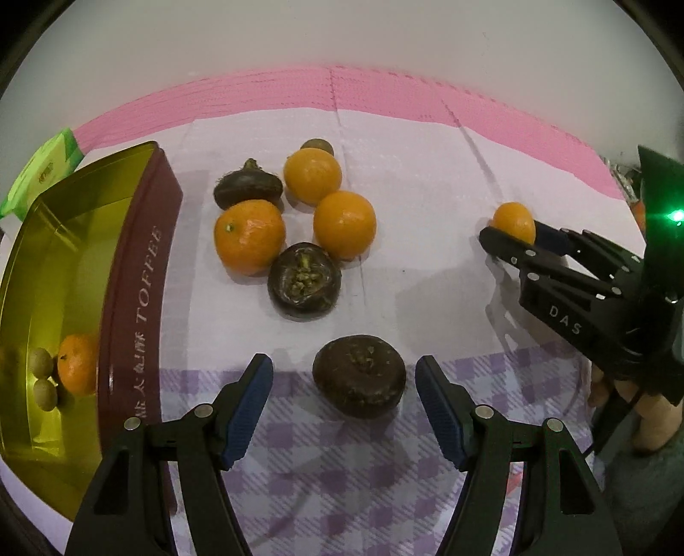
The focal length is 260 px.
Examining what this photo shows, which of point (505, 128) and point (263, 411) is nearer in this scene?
point (263, 411)

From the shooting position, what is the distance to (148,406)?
3.83 inches

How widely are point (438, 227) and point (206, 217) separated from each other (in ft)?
0.533

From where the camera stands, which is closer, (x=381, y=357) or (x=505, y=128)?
(x=381, y=357)

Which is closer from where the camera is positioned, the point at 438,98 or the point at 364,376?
the point at 364,376

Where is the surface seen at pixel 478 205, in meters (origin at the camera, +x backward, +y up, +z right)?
(-0.189, 0.069, 0.112)

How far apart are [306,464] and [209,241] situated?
5.61 inches

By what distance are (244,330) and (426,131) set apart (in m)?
0.250

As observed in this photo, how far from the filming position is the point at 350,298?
146 mm

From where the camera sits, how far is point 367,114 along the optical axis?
228 mm

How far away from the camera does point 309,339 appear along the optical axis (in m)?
0.134

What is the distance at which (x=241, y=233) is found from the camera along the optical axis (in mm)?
119

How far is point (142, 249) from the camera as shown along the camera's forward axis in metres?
0.113

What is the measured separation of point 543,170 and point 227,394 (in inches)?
15.52

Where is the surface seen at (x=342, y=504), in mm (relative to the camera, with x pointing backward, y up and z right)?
(-99, -108, 0)

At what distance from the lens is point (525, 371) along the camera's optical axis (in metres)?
0.137

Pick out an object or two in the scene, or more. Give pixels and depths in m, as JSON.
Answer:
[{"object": "dark brown fruit", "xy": [359, 375], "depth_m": 0.105}, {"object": "toffee tin", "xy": [133, 300], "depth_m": 0.102}]

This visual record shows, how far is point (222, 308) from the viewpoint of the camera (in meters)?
0.135
